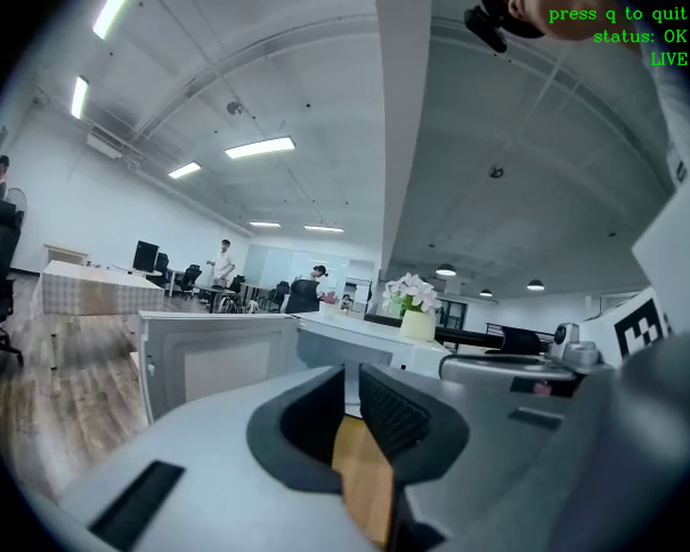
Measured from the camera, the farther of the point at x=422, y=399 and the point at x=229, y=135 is the point at x=229, y=135.
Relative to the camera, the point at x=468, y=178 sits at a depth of 1.82 m.
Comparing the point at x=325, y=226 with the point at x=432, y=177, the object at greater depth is the point at x=325, y=226.
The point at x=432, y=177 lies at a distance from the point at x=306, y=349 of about 2.54 m.
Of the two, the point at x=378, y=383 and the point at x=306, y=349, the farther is the point at x=306, y=349.
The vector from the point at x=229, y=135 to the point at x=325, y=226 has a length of 2.99 m.
